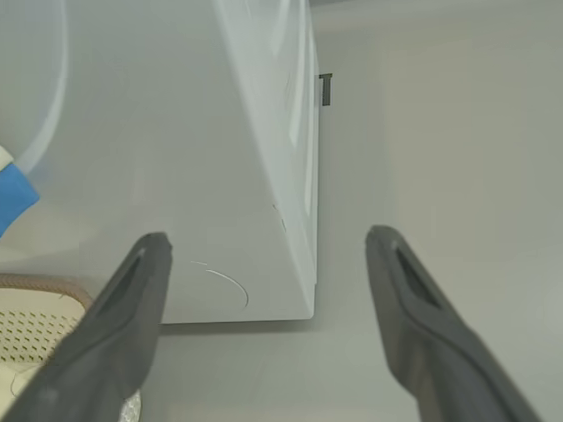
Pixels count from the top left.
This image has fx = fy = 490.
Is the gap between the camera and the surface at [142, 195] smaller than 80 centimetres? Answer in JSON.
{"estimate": true}
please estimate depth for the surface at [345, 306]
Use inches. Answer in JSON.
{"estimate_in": 20.5}
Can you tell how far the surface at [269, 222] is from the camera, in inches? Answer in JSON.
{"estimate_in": 14.5}
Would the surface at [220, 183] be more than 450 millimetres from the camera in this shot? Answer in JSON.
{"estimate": false}
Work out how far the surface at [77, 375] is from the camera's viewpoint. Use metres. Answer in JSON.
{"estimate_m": 0.070}
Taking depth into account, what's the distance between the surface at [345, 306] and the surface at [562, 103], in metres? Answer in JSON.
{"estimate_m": 0.396}
